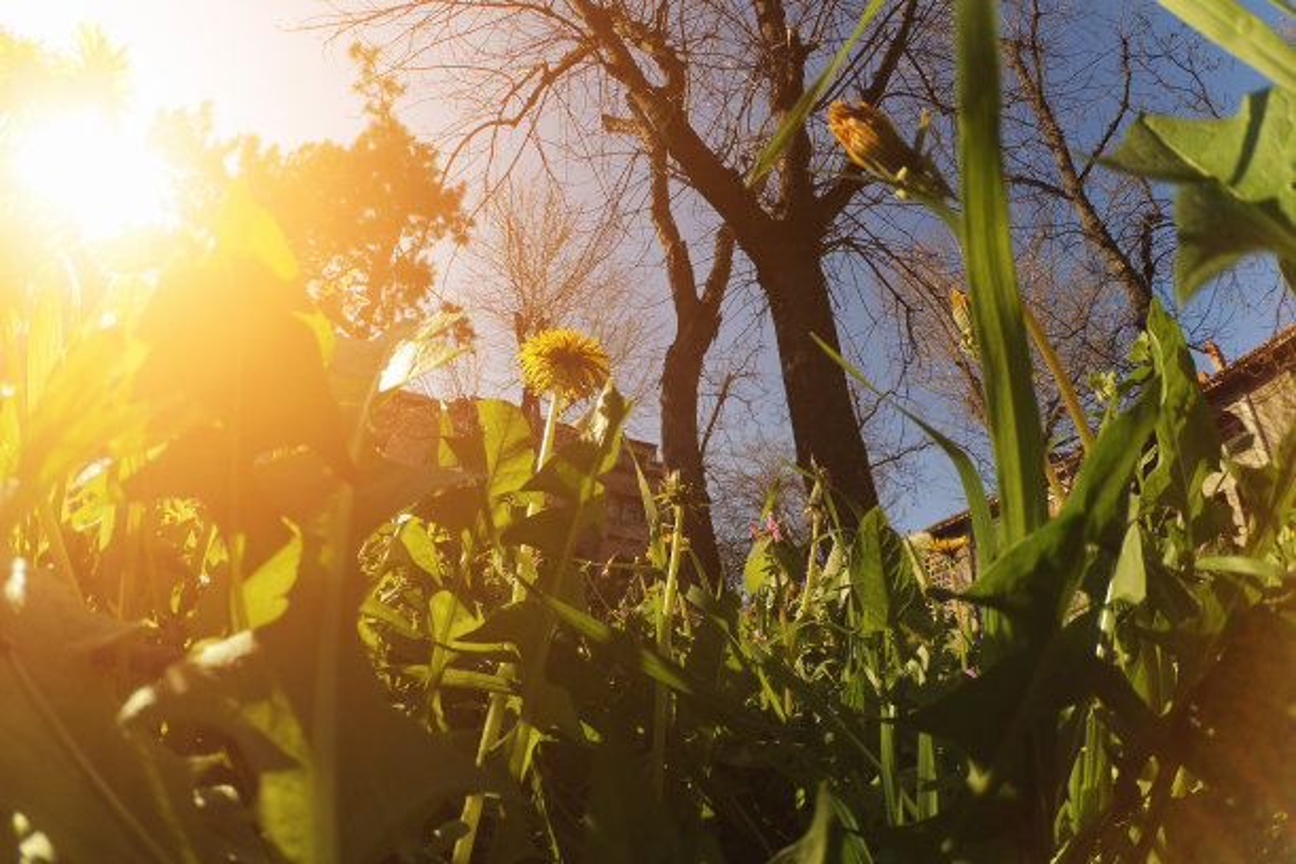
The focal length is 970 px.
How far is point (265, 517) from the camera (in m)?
0.280
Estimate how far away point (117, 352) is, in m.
0.253
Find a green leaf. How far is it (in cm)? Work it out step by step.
Pixel: (1068, 534)
Edges: (1013, 617), (1157, 403)
Size in pixels = √((1157 − 1013)² + (617 − 403)²) = 258 px
Real size ≈ 7.2 cm
Distance = focal length × real size ÷ size in pixels = 970 × 7.2 ÷ 258 = 27.1 cm
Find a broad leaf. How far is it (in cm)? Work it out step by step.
Pixel: (882, 574)
Edges: (875, 507), (884, 627)
Size in pixels = √((884 − 875)² + (627 − 507)²) = 120 px
Real size ≈ 6.3 cm
Distance = focal length × real size ÷ size in pixels = 970 × 6.3 ÷ 120 = 50.9 cm
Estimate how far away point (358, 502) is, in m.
0.277
